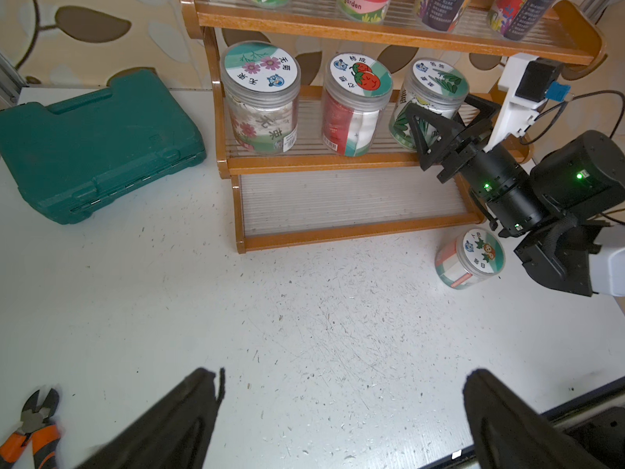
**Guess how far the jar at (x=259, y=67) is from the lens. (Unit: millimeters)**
Around 279 millimeters.

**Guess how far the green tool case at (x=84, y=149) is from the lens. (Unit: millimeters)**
Around 395 millimeters.

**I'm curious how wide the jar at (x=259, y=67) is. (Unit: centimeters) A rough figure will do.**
My estimate is 8 centimeters.

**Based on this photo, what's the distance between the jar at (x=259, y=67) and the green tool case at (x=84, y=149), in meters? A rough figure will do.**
About 0.33 meters.

